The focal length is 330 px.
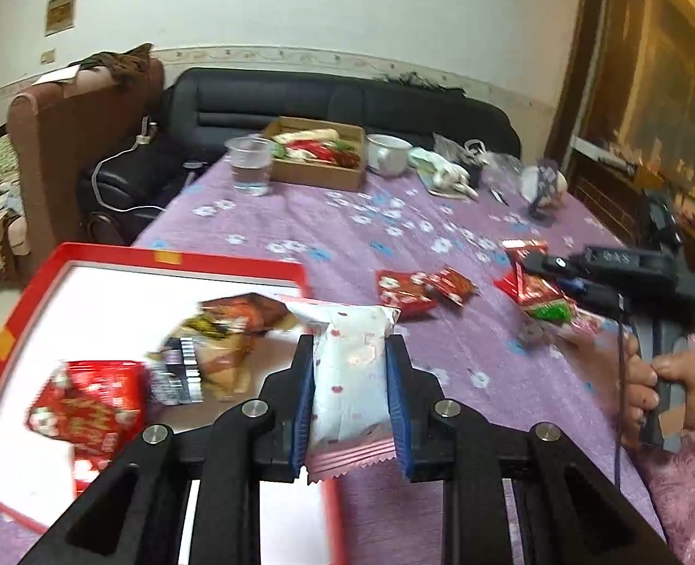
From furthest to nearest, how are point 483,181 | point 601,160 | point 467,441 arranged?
point 601,160 > point 483,181 > point 467,441

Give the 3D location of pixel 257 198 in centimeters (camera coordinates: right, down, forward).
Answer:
(-13.0, -11.9, 45.7)

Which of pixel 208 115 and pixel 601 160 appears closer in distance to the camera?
pixel 601 160

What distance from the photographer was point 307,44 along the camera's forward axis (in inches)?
55.58

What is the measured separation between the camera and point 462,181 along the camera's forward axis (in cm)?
60.8

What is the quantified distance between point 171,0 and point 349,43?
1.06 meters

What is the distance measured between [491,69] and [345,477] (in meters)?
2.02

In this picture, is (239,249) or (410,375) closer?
(410,375)

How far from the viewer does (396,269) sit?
38.5 cm

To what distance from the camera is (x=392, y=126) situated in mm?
1446

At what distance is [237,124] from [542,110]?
1782 millimetres

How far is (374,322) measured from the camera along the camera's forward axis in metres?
0.13

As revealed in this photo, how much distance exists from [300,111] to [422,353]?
1428 mm

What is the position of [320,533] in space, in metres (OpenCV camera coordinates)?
(-0.016, 0.147, 0.155)

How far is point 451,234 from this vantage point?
18.06 inches

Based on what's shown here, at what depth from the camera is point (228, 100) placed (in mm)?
1340

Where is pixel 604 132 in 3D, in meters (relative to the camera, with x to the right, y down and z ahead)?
(1.312, -0.730, 1.199)

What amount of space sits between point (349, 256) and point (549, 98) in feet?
6.70

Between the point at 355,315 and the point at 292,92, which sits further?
the point at 292,92

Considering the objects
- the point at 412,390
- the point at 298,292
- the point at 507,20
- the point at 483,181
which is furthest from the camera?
the point at 507,20

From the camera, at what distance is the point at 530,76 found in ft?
4.90

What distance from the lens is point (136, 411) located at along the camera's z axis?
16.4cm

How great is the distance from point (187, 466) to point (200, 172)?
133.4 cm
